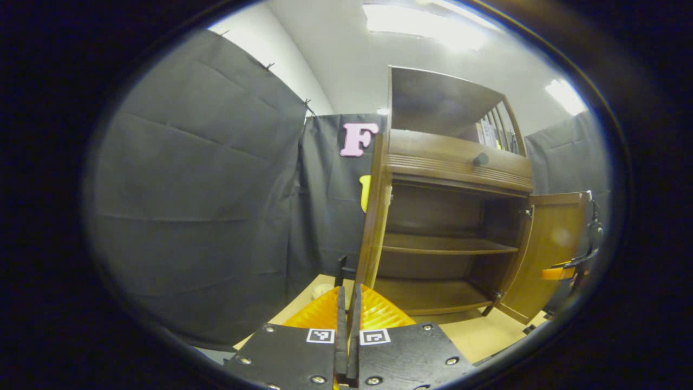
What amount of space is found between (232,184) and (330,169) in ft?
2.392

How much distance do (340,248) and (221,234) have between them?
2.685 feet

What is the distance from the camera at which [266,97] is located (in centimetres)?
94.3

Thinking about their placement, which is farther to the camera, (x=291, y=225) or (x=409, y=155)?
(x=291, y=225)

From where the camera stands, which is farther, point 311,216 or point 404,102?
point 311,216

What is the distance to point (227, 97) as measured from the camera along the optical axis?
0.650 m

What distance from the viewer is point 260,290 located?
88.2 centimetres

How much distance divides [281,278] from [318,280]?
0.320 m

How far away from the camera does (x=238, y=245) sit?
2.636ft

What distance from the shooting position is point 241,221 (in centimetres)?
83.9

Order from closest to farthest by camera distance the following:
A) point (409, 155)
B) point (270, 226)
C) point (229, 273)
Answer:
point (409, 155) < point (229, 273) < point (270, 226)

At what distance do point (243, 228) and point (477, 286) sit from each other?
1339 mm

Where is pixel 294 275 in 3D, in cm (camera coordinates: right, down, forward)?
(-42.0, 70.2, 120.5)

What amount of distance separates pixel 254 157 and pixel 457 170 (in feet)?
3.424

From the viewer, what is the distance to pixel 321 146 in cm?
132.9

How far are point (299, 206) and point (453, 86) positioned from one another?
4.452 ft

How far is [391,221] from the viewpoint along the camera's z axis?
2.715 ft

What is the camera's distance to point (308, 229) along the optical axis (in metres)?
1.258

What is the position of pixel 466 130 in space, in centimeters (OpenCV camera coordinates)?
(68.5, -43.6, 75.0)

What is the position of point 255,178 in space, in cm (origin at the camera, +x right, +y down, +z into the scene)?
(-56.0, -13.3, 94.5)

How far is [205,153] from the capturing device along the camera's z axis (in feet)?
2.001

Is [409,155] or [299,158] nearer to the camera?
[409,155]

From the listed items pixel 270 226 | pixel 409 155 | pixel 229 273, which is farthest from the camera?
pixel 270 226
